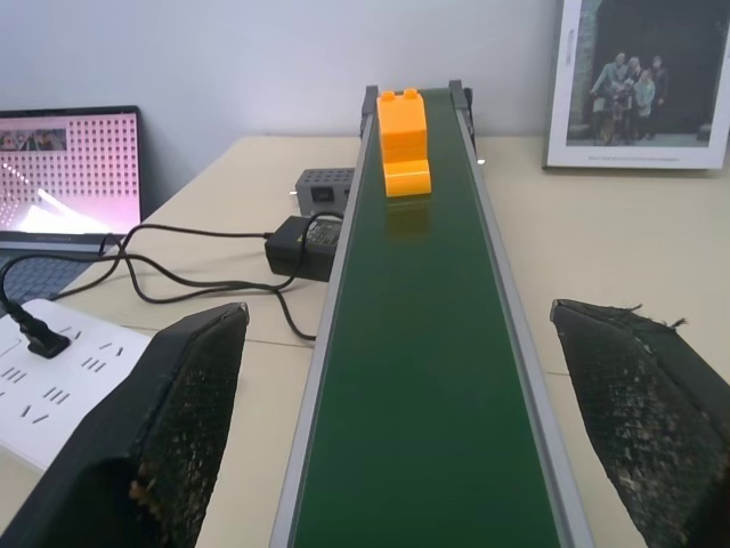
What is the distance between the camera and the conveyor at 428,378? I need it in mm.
193

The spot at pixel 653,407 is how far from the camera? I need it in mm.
68

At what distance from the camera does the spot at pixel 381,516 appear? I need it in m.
0.147

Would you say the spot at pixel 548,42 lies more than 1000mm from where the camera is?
No

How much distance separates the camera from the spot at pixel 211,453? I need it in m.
0.077

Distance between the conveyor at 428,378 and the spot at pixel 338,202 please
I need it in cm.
31.2

